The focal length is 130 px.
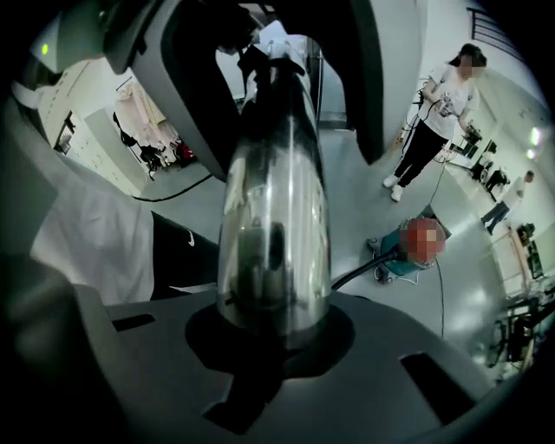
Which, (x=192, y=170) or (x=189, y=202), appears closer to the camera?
(x=189, y=202)

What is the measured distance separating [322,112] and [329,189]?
64.64 inches

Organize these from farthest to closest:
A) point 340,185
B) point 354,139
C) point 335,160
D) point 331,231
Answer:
point 354,139, point 335,160, point 340,185, point 331,231

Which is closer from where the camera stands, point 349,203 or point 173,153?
point 349,203

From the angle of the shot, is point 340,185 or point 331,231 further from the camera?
point 340,185

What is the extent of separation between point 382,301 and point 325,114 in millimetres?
2685

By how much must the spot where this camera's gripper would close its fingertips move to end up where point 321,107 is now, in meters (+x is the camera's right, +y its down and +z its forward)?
(0.818, -1.901, 1.661)

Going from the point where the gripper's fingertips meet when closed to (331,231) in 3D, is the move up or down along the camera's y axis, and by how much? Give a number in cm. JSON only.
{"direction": "down", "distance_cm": 7.5}

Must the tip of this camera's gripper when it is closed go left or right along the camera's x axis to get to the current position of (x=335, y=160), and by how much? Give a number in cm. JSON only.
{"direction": "right", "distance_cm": 82.7}

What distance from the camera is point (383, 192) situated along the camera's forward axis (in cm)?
122.7

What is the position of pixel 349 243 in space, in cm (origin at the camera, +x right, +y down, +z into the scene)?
(60.8, 21.4, 94.5)

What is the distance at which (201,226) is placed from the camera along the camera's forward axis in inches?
44.86

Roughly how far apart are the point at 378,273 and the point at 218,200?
1564 mm

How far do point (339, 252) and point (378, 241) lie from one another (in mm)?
313

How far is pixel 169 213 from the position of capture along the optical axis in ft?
4.20

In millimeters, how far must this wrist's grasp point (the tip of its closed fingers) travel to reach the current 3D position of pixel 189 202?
1570

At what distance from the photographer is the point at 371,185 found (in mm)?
1295

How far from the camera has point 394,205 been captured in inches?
43.82

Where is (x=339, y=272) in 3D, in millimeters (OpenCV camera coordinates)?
(469, 401, 831)

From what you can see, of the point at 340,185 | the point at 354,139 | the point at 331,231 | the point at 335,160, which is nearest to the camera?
the point at 331,231

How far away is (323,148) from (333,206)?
1.12 m

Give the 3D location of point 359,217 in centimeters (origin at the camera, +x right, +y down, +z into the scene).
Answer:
(78.6, 0.9, 107.4)

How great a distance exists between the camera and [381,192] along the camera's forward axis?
123.0 cm

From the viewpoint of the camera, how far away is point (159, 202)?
142.6cm

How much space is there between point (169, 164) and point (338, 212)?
96.01 inches

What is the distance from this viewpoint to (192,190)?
1.46 m

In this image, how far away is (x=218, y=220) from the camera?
1.17 meters
